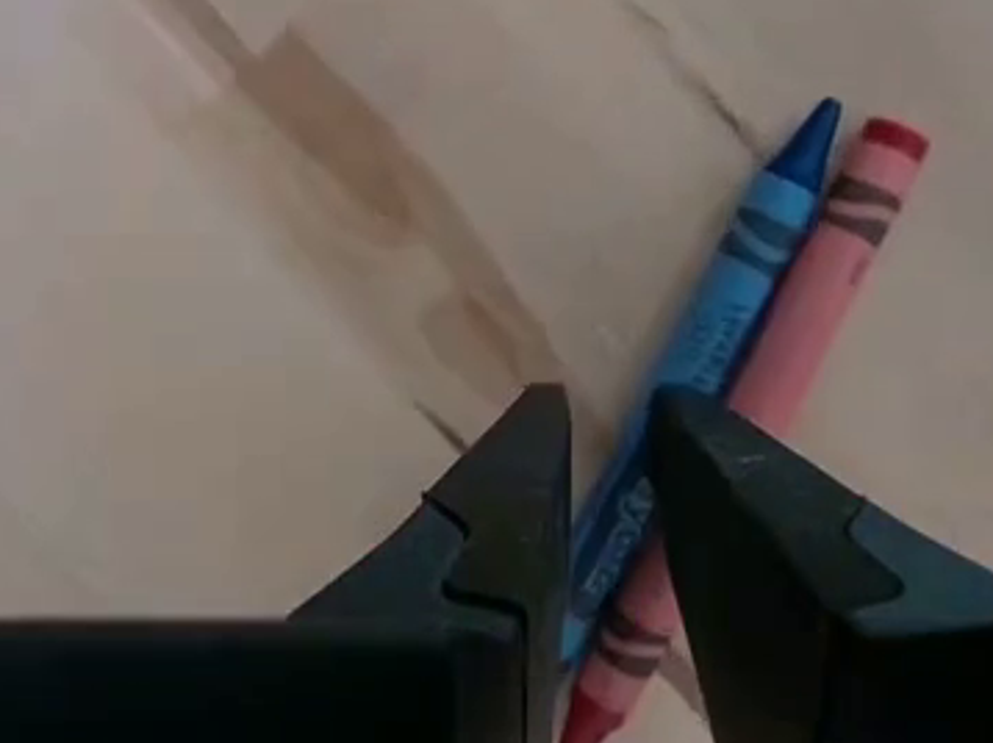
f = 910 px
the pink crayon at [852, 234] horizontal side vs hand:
right
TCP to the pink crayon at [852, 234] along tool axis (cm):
1
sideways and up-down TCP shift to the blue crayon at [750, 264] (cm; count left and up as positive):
(-2, +2)
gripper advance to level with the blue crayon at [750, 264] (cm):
1
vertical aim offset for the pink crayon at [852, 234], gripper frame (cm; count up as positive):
+2
